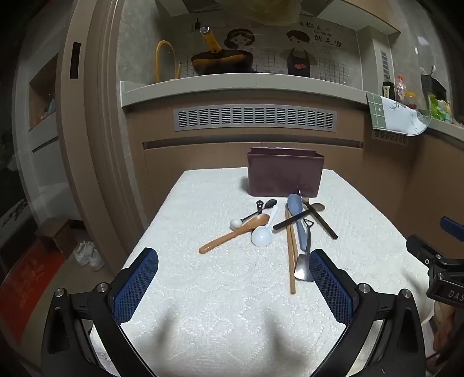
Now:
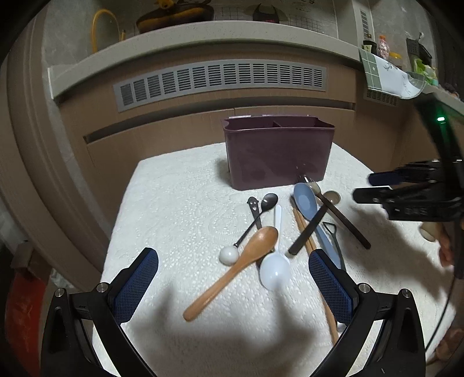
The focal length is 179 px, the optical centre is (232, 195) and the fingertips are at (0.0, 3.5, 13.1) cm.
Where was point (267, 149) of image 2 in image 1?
[273, 169]
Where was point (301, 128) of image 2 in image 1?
[299, 156]
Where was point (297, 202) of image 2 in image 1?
[288, 205]
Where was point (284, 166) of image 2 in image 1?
[286, 184]
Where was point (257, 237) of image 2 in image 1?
[256, 218]
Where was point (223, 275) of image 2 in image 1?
[228, 234]
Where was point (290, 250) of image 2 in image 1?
[274, 227]
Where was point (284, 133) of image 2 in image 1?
[287, 159]
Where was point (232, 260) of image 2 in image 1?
[236, 226]
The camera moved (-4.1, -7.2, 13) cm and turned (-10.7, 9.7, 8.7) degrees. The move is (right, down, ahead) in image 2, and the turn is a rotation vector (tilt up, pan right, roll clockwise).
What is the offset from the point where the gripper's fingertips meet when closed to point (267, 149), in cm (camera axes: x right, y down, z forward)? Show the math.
In image 1: (273, 169)
Lens distortion: small
Without the rotation = (273, 169) rotated by (10.7, -9.7, -8.7) degrees = (236, 131)
Disparity in x = 236 - 267 = -31 px
Pixels from centre = 236 - 232 = 4 px
Depth = (focal length · move right - pixels from centre · move ahead) / disparity = (179 · (-4.1) - 4 · 13) / (-31) = (-733.9 - 52) / (-31) = -785.9 / (-31) = 25.4 cm
Right of the camera ≈ 5.2 cm
Down from the camera ≈ -6.8 cm
From the fingertips = (right, down, depth) - fingertips = (5.2, -6.8, 25.4) - (0.0, 3.5, 13.1) = (5.2, -10.3, 12.3) cm
Would closing now pinch that exact spot? no
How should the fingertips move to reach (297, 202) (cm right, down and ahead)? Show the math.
In image 1: (288, 205)
Lens distortion: small
Without the rotation = (288, 205) rotated by (10.7, -9.7, -8.7) degrees = (255, 166)
Disparity in x = 255 - 297 = -42 px
Pixels from centre = 255 - 232 = 23 px
Depth = (focal length · move right - pixels from centre · move ahead) / disparity = (179 · (-4.1) - 23 · 13) / (-42) = (-733.9 - 299) / (-42) = -1032.9 / (-42) = 24.6 cm
Right of the camera ≈ 9.3 cm
Down from the camera ≈ 1.1 cm
From the fingertips = (right, down, depth) - fingertips = (9.3, 1.1, 24.6) - (0.0, 3.5, 13.1) = (9.3, -2.4, 11.5) cm
Would closing now pinch that exact spot? no
